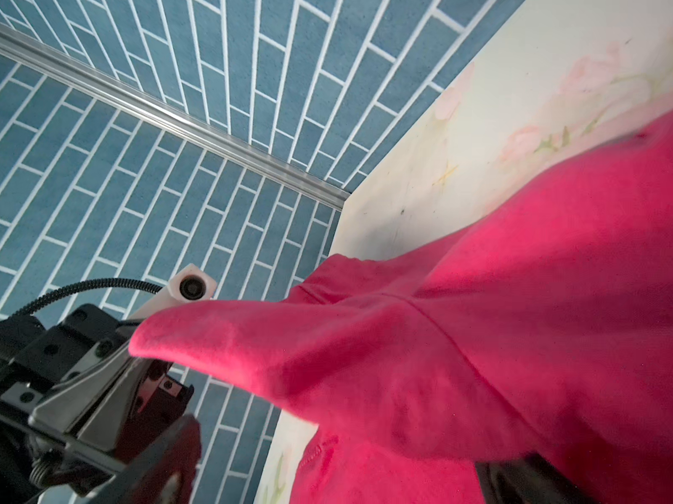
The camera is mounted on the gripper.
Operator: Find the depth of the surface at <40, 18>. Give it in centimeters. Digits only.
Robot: 43.3
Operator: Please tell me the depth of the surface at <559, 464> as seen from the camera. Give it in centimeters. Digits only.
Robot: 8.4
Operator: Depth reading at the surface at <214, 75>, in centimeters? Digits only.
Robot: 43.4
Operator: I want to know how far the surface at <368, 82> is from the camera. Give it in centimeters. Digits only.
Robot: 36.9
